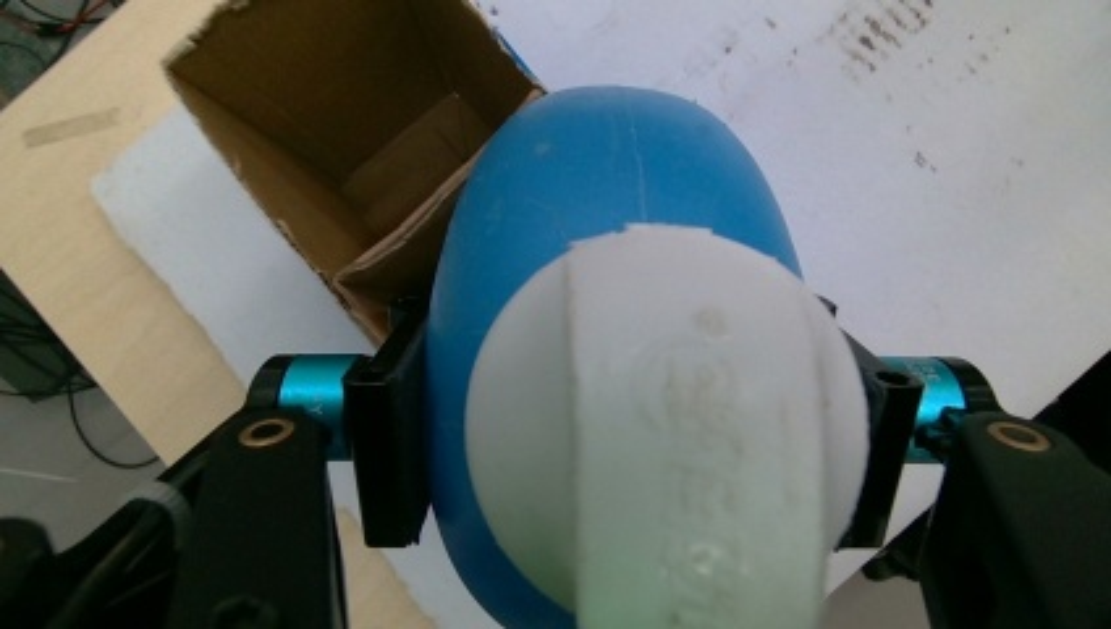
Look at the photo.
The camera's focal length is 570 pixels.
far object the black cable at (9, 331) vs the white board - The black cable
